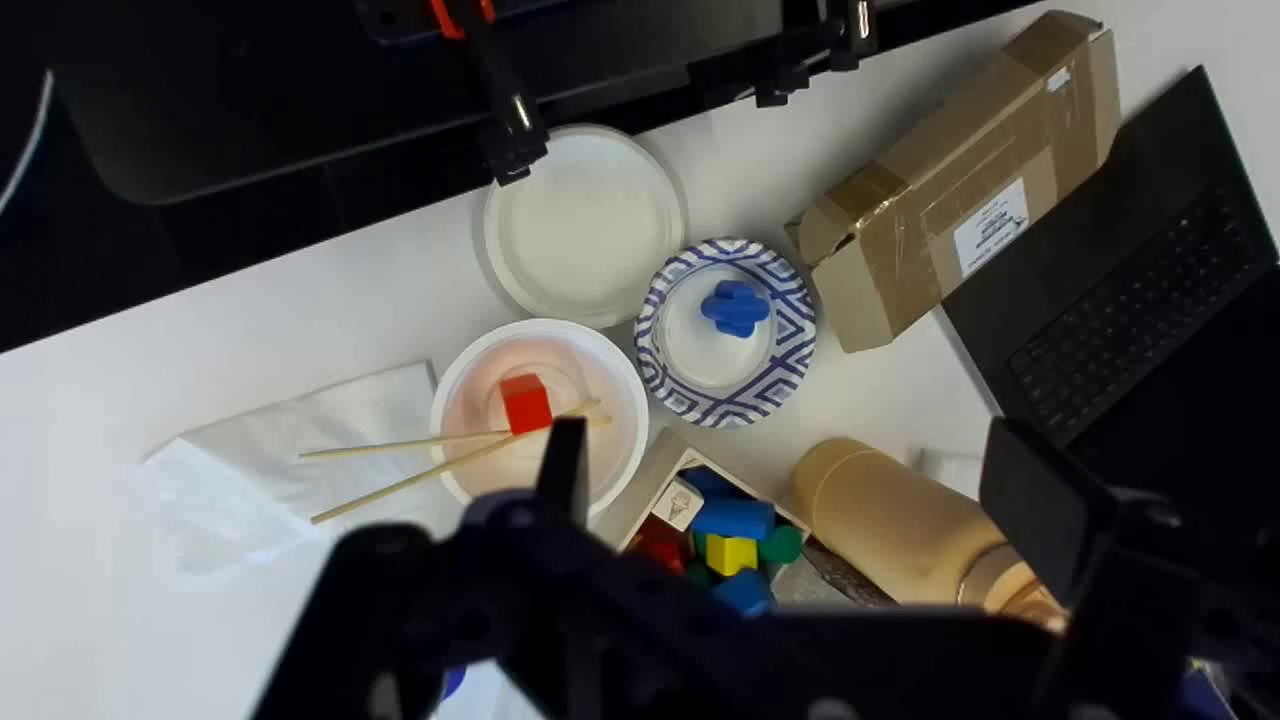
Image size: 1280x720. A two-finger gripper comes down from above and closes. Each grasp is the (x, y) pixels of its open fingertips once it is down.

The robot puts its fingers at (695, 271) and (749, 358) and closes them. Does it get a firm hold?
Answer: Yes

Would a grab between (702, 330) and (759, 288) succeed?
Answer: Yes

